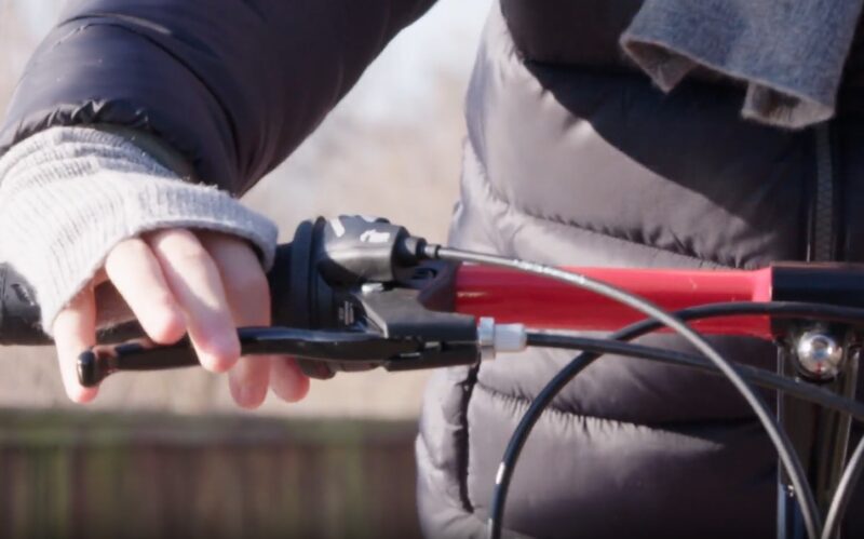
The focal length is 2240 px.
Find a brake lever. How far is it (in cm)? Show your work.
Position in the image: (253, 344)
Endpoints: (78, 360), (421, 344)
Span in pixels = √((421 - 78)² + (360 - 344)²) = 343 px
Actual span ≈ 13.0 cm
Distance from the camera = focal length × actual span / span in pixels = 2240 × 13.0 / 343 = 84.9 cm
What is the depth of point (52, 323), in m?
0.87
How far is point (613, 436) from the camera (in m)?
1.23
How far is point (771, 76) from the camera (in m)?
1.04
